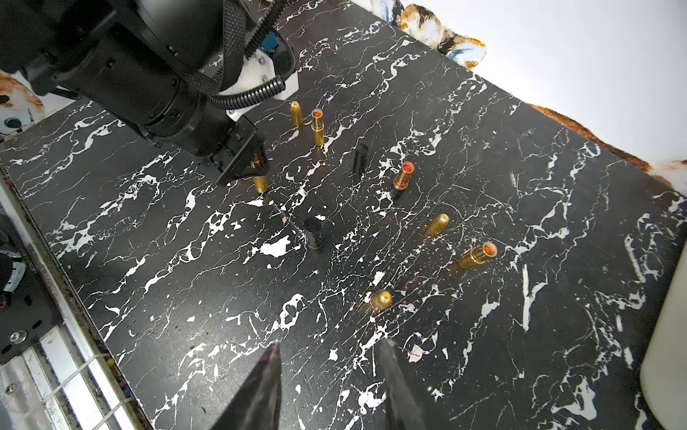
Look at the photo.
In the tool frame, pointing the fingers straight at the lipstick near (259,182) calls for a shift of 0.106 m to the left and 0.023 m down.
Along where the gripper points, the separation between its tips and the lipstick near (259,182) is 0.261 m.
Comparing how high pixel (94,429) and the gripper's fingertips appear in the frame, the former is lower.
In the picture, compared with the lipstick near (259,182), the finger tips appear lower.
